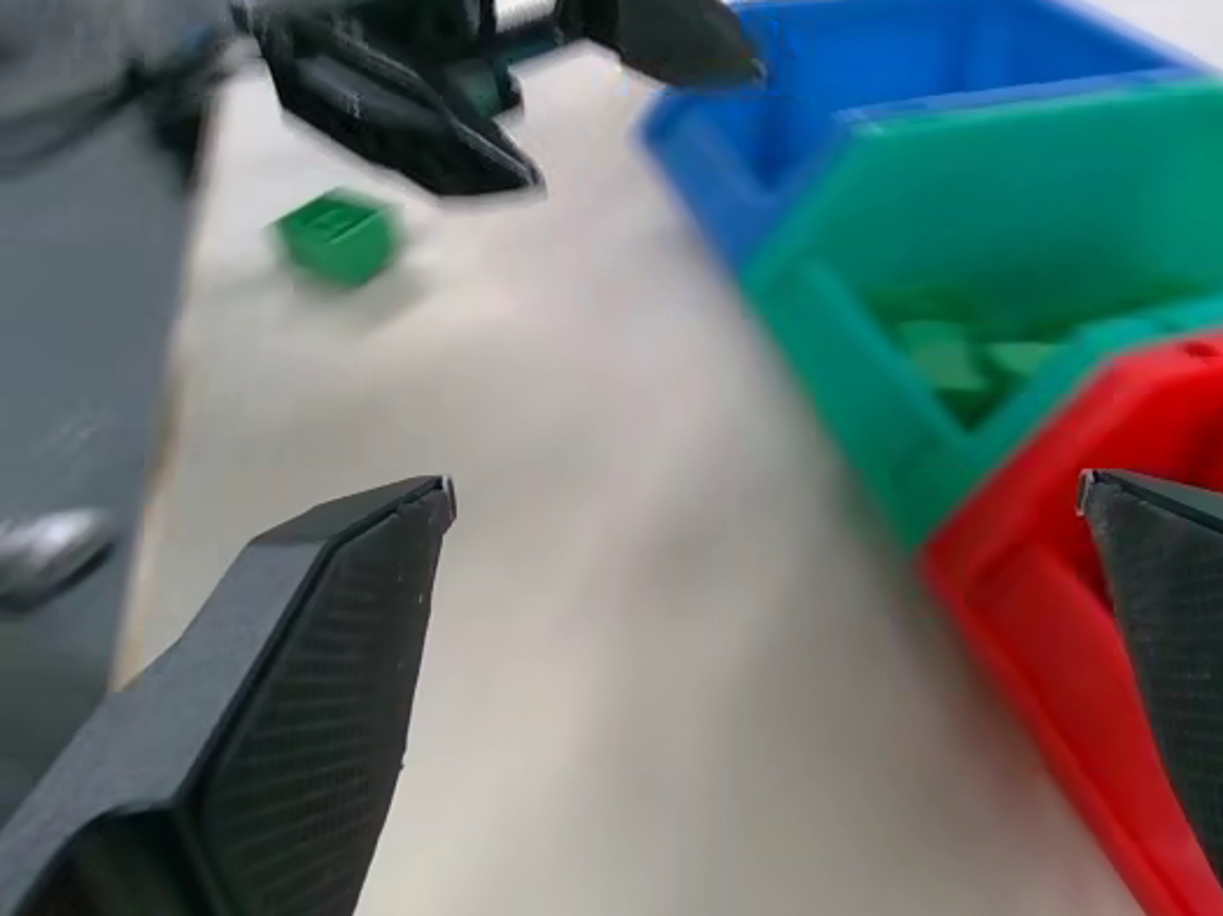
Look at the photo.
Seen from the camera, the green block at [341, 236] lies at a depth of 34.3 centimeters.
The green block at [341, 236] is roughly 4.4 centimeters across.
